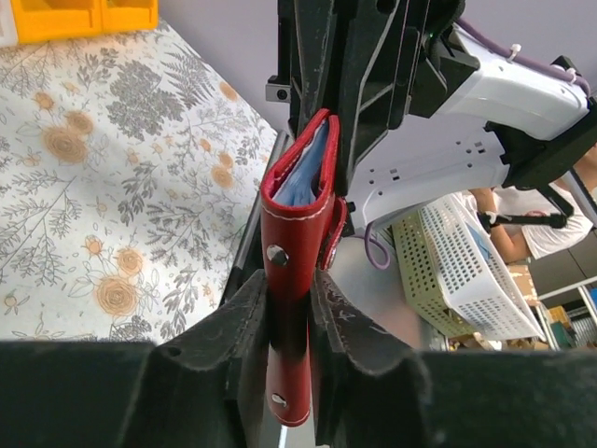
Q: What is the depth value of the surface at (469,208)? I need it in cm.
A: The camera is 94.8 cm from the surface at (469,208).
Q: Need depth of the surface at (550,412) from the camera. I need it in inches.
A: The depth is 1.2 in.
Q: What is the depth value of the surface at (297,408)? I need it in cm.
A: Close to 15.7 cm.
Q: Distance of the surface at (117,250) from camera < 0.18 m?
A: nope
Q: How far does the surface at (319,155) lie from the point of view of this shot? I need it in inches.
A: The depth is 4.9 in.
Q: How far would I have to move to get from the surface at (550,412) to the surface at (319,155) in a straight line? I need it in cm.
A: It's about 10.2 cm.
